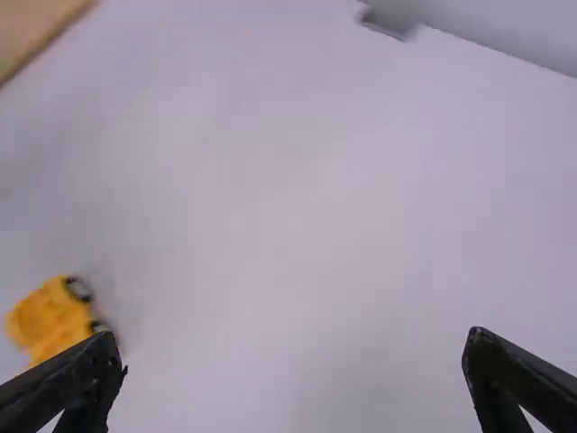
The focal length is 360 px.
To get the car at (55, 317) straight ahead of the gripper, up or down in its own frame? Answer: Down.
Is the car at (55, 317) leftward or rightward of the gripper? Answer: Left.
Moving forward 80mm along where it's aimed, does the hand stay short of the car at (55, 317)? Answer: Yes.
